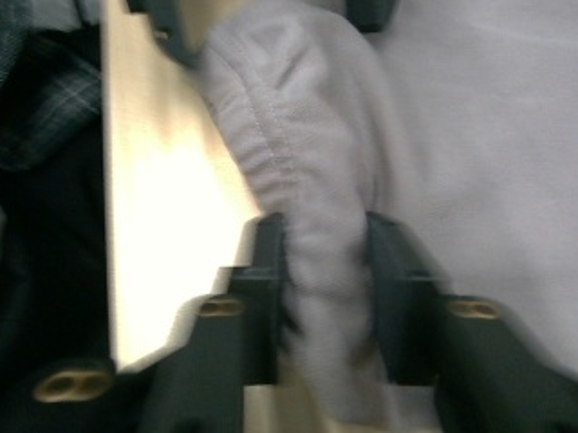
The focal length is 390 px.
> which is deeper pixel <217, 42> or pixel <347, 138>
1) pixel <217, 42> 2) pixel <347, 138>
1)
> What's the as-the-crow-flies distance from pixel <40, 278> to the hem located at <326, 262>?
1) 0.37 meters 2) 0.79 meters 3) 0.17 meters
3)
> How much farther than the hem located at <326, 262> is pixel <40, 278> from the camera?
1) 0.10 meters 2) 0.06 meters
1)
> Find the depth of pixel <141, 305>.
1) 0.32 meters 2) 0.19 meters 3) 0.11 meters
3)
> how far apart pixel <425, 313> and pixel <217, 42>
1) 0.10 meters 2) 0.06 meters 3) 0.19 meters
1)
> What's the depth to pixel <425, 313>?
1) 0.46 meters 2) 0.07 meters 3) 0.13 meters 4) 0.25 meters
2)
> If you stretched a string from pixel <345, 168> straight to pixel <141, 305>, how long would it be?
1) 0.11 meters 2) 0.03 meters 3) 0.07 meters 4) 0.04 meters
3)
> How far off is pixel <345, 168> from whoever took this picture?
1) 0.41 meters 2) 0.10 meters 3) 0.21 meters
2)
